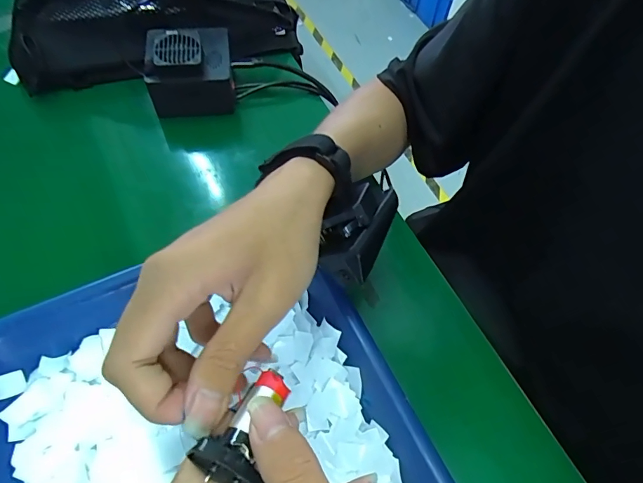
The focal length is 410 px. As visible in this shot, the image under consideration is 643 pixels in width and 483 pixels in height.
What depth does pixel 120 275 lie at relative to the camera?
0.947 ft

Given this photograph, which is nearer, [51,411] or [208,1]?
[51,411]

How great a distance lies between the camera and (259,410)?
0.162m

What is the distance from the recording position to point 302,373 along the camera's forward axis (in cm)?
28.1

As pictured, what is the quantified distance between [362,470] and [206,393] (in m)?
0.138

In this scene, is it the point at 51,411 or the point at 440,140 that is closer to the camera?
the point at 51,411

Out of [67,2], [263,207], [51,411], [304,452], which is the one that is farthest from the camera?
[67,2]

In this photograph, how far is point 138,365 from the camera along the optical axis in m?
0.161

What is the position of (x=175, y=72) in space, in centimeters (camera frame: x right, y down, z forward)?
(-12.9, -15.0, 36.2)

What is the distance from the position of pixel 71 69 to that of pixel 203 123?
0.137 meters

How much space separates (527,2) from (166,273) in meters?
0.245

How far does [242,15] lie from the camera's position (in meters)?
0.413

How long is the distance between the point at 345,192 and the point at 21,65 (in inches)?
14.28

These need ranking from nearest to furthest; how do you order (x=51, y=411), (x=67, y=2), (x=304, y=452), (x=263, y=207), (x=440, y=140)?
(x=304, y=452) → (x=263, y=207) → (x=51, y=411) → (x=440, y=140) → (x=67, y=2)

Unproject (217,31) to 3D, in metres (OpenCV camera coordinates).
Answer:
(-0.102, -0.206, 0.400)

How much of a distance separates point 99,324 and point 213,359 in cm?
16.3

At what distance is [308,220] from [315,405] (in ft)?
0.446

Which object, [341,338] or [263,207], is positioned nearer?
[263,207]

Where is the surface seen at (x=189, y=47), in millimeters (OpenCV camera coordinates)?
(-119, -176, 369)

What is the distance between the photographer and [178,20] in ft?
1.339

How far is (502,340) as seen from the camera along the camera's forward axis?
30.6cm

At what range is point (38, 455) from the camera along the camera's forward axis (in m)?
0.250

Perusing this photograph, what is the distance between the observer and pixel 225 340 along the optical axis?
0.176m
